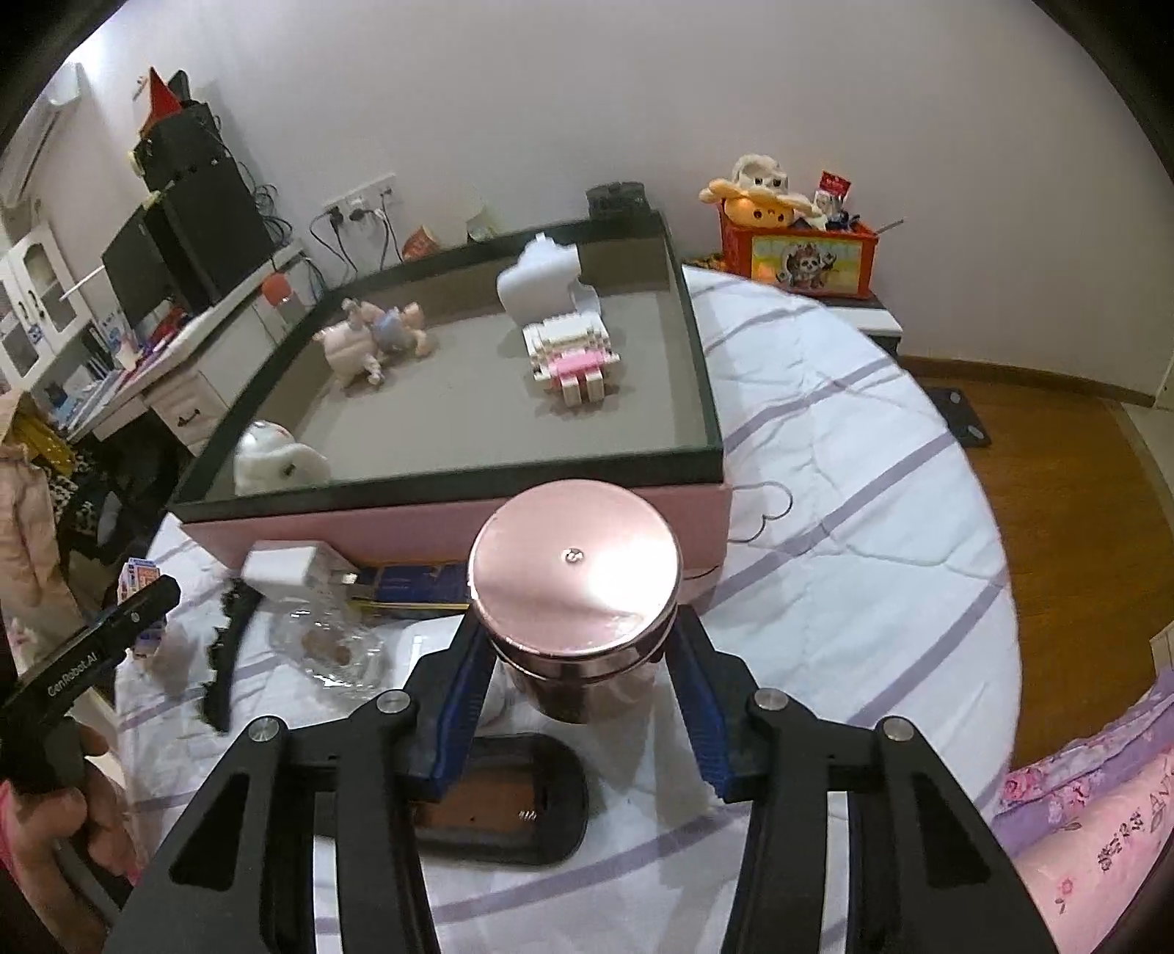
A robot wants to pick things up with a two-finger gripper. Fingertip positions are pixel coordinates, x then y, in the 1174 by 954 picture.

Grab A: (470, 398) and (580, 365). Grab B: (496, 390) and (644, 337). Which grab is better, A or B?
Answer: B

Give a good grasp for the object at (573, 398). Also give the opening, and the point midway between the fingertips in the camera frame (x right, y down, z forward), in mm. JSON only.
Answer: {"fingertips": [[518, 386], [630, 354]], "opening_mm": 63, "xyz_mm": [-2, -72, 234]}

